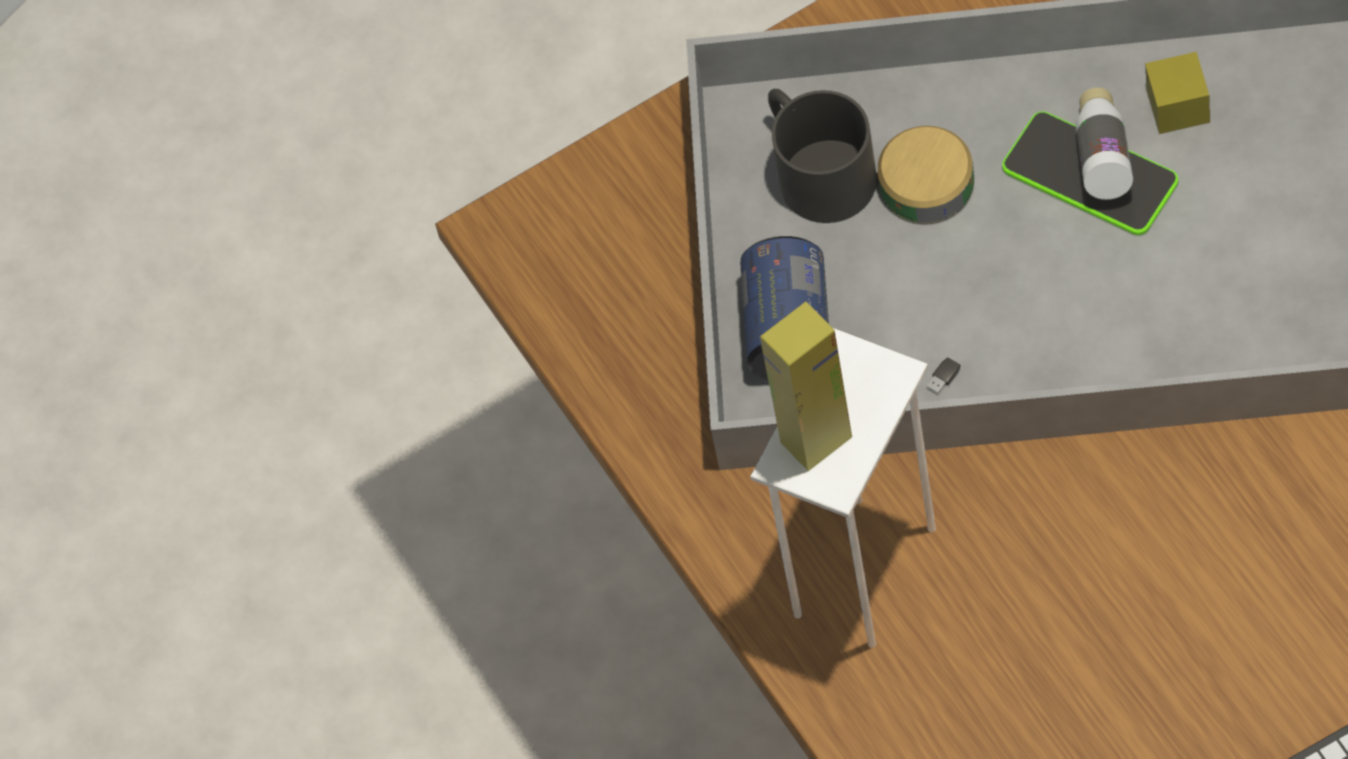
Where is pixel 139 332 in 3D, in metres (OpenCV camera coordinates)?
(-0.558, -0.049, 5.420)

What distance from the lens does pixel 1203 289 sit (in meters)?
4.567

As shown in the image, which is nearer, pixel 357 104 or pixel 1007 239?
pixel 1007 239

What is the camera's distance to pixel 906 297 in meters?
4.595

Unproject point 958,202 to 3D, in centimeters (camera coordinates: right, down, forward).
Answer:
(25.3, -15.7, 461.5)

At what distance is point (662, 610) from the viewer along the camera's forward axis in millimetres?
5199

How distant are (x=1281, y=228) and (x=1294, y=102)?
13.1cm

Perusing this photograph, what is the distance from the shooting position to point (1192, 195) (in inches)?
181.64

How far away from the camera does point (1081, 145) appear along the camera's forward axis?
4.593 metres

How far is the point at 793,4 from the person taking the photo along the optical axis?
5.528 meters

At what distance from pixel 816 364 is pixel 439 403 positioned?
130.5cm

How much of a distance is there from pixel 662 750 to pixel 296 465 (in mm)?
509

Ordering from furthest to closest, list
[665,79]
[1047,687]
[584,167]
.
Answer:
[665,79], [584,167], [1047,687]

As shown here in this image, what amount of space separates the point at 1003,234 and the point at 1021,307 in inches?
3.02

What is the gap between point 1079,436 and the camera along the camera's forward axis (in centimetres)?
451.3

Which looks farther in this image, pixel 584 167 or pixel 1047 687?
pixel 584 167

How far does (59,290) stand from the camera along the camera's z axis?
545.6 cm
